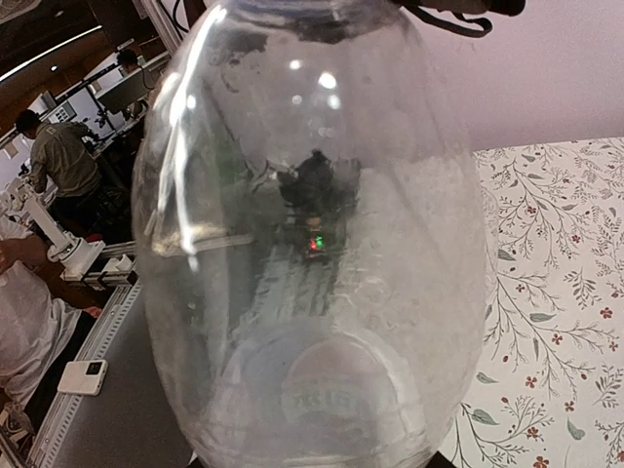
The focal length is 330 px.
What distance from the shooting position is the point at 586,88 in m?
0.470

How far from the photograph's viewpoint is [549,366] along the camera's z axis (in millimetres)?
284

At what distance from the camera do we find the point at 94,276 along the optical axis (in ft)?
2.623

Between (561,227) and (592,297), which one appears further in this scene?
(561,227)

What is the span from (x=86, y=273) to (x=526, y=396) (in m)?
1.056

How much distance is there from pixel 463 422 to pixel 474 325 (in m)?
0.120

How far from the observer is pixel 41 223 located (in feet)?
2.446

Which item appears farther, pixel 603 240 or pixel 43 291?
pixel 43 291

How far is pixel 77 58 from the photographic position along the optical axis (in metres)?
3.397

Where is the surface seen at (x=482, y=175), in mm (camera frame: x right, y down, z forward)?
(307, -103, 548)

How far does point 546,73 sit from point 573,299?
1.459 feet

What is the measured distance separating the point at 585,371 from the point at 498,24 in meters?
0.572

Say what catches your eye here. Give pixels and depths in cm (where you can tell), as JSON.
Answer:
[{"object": "floral table", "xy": [562, 284], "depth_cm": 34.3}, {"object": "taller bottle", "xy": [312, 244]}]

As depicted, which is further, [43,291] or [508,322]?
[43,291]

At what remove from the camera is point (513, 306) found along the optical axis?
35.6 cm

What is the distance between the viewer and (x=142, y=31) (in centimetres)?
68.3

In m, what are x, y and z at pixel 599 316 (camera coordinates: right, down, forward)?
(0.343, 0.101, 0.289)

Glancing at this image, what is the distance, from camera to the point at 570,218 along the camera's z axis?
0.403 meters
